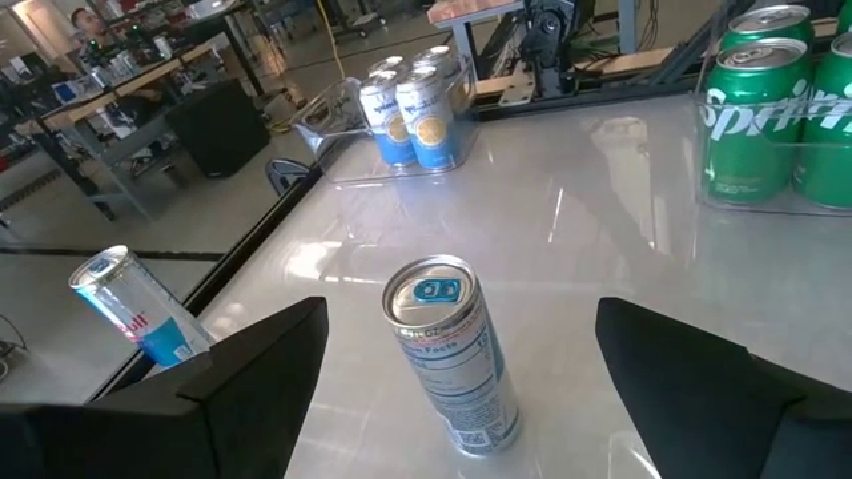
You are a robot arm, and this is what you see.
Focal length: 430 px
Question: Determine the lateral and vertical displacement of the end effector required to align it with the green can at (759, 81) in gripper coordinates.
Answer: 228 mm right, 60 mm up

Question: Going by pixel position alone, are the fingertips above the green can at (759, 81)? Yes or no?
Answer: no

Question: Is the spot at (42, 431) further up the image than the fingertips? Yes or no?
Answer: no

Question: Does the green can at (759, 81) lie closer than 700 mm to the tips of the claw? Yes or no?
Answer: yes

